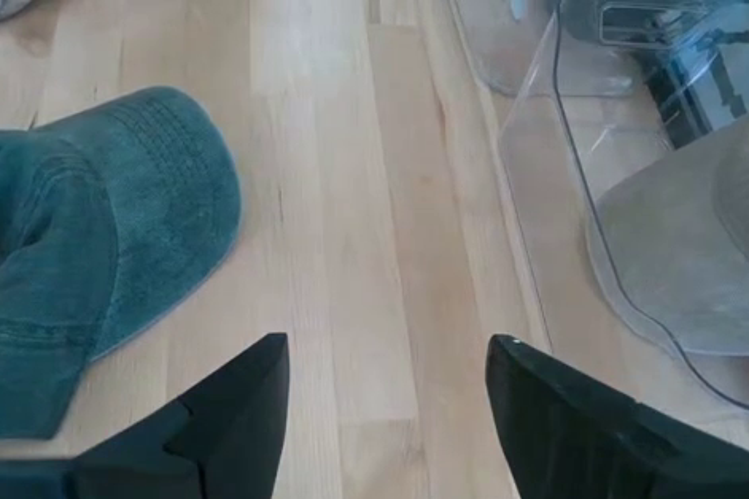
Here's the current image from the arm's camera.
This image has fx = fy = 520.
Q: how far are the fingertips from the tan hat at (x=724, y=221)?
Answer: 280 millimetres
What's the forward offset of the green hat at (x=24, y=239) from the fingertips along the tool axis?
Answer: 171 millimetres
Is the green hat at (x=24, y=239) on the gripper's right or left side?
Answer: left
